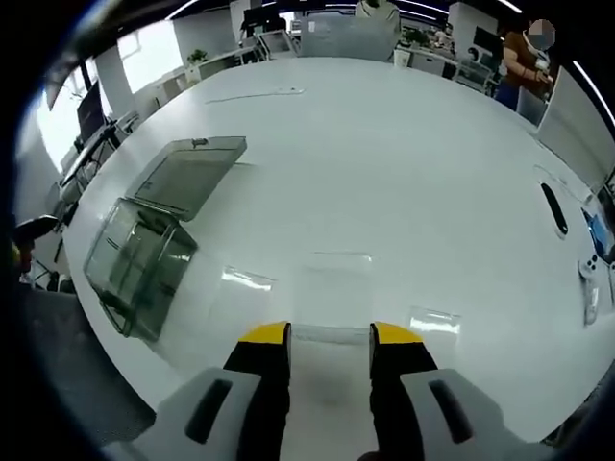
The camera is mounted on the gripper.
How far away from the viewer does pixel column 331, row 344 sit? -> The camera is 13.0 centimeters from pixel column 331, row 344.
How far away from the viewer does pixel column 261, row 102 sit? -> The camera is 36.0 centimeters from pixel column 261, row 102.
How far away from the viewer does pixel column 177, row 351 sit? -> The camera is 12.1 centimeters from pixel column 177, row 351.
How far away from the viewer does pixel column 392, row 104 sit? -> The camera is 33.7 centimeters from pixel column 392, row 104.
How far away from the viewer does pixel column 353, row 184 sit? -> The camera is 20.9 centimeters from pixel column 353, row 184.
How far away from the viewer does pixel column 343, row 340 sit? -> The camera is 13.1 centimeters from pixel column 343, row 340.
